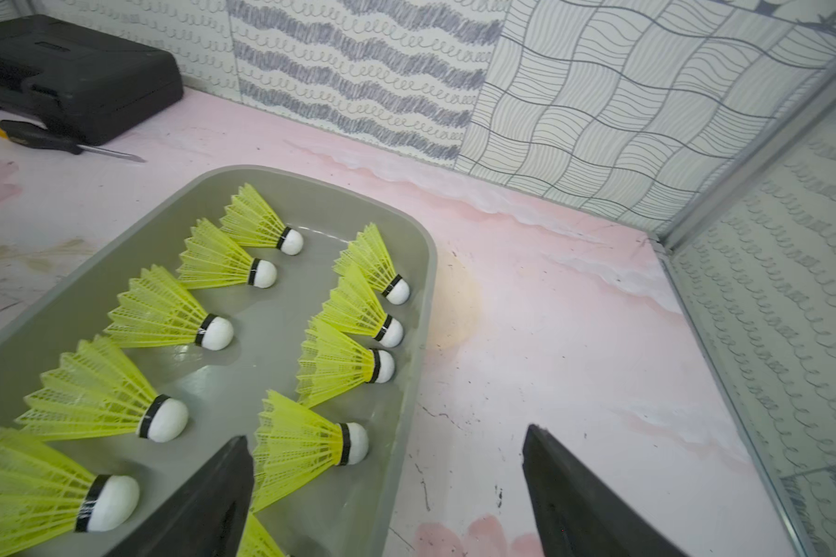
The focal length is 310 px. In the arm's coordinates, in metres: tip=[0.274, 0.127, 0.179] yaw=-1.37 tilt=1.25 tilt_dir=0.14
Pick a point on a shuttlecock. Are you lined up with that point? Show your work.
Shuttlecock: pixel (305, 444)
Where the gripper would land, going straight down: (345, 531)
Offset right in the picture ≈ -0.033 m
Offset up in the picture ≈ 0.035 m
Picture right, in the arm's axes = (cos(yaw), sin(yaw)) = (cos(-1.37), sin(-1.37)) = (0.199, -0.980)
Picture up, in the arm's axes = (-sin(yaw), cos(yaw)) = (0.980, 0.199)
Move = offset right × picture right + offset up × picture up = -0.033 × (0.199, -0.980) + 0.035 × (0.980, 0.199) = (0.028, 0.039) m
Goal = tip + move = (0.274, 0.127) + (0.028, 0.039) = (0.302, 0.166) m
Length of the move = √(0.028² + 0.039²) = 0.048 m
Lined up (within 0.02 m)? 0.048 ≥ 0.02, so no
